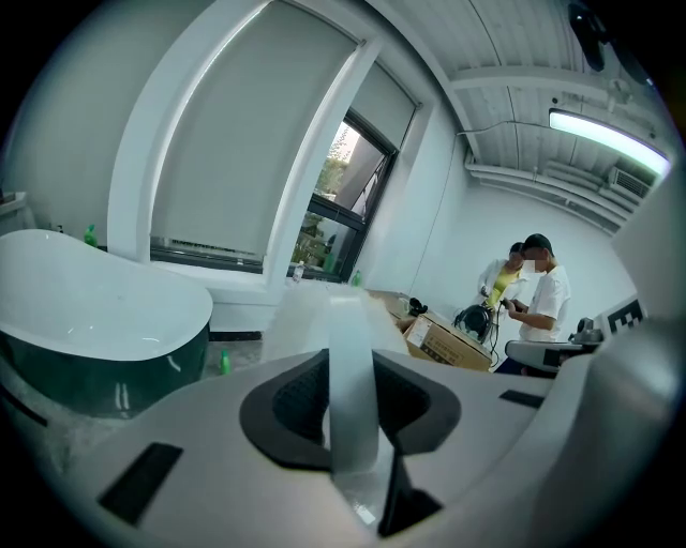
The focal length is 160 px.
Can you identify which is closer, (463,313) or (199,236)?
(199,236)

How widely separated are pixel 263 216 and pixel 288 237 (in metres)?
0.24

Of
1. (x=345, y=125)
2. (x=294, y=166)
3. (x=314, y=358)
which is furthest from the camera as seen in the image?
(x=345, y=125)

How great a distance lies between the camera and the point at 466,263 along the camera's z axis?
6.342 ft

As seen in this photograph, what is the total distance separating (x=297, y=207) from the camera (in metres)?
0.86

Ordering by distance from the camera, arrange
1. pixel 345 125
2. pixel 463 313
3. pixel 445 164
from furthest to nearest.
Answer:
pixel 445 164 → pixel 463 313 → pixel 345 125

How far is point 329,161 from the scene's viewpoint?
4.045 ft

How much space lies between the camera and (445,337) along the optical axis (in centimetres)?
85.0

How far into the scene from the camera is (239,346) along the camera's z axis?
3.145ft

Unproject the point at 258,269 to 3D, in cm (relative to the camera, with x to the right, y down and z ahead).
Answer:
(-65.5, -2.4, 115.9)

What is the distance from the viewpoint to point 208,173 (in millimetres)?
658

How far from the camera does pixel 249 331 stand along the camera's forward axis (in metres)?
1.02

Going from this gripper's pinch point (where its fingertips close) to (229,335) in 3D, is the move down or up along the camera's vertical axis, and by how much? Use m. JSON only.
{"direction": "down", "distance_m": 0.385}

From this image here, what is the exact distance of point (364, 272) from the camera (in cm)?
150.4

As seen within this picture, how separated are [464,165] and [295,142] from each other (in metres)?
2.25

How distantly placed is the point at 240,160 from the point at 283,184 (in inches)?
11.78

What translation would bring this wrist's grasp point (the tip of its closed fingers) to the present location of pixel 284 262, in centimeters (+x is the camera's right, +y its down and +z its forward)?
(-37.6, -11.3, 85.7)

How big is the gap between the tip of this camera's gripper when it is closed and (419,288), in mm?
2275

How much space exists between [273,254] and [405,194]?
118.2 centimetres

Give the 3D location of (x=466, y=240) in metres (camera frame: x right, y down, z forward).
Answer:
(1.750, -0.458, 1.957)

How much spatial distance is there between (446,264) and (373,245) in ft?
4.58

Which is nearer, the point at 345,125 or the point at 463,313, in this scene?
the point at 345,125

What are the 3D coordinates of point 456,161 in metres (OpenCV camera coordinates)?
(1.390, -1.385, 1.527)

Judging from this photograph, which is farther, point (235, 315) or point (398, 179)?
point (398, 179)

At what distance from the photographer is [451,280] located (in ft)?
6.72

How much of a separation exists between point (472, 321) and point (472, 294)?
85.4 cm

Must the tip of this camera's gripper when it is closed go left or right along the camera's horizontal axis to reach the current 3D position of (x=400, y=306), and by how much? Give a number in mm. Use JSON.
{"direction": "right", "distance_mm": 445}
